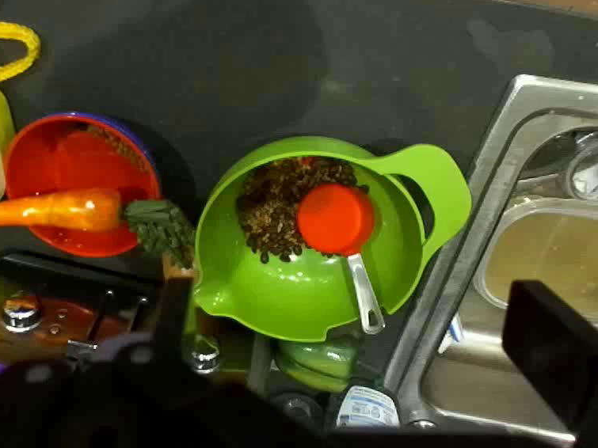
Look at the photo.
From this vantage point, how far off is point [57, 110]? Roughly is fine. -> 51 centimetres
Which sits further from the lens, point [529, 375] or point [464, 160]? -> Point [464, 160]
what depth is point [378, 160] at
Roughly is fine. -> 44 centimetres
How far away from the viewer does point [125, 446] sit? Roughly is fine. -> 11 centimetres
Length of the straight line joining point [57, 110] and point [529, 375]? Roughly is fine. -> 47 centimetres
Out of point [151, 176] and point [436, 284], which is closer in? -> Point [151, 176]
